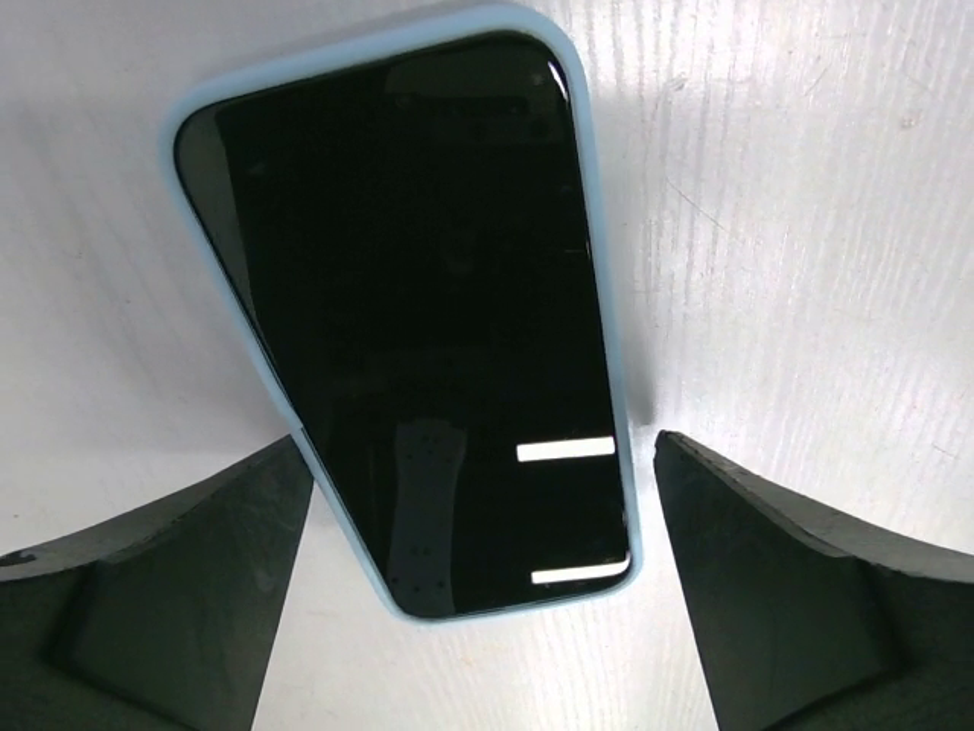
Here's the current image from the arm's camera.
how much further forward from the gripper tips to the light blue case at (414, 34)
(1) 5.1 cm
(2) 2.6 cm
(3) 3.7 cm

2

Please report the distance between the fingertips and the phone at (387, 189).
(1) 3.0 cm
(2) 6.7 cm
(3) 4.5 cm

2

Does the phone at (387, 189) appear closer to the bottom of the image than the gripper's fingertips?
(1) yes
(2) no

2

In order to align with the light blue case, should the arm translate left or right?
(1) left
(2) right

1

